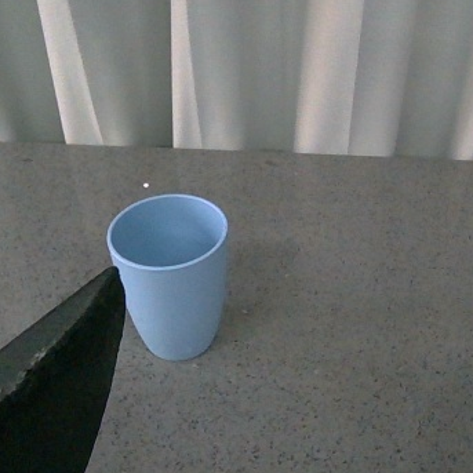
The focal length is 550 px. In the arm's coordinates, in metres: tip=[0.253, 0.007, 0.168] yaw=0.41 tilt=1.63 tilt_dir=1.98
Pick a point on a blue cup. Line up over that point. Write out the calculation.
Blue cup: pixel (167, 240)
Going straight down, the gripper lands: below the picture
Offset right in the picture: about -0.100 m
Offset up in the picture: about 0.267 m
Picture right, in the arm's axes = (cos(yaw), sin(yaw)) = (cos(0.41), sin(0.41)) = (0.917, 0.399)
Picture up, in the arm's axes = (-sin(yaw), cos(yaw)) = (-0.399, 0.917)
Move = offset right * picture right + offset up * picture up = -0.100 * (0.917, 0.399) + 0.267 * (-0.399, 0.917) = (-0.198, 0.205) m
Goal = tip + move = (0.253, 0.007) + (-0.198, 0.205) = (0.055, 0.212) m
Length of the move = sqrt((-0.198)^2 + 0.205^2) = 0.285 m
Lined up before moving (within 0.02 m)? 0.285 >= 0.02, so no
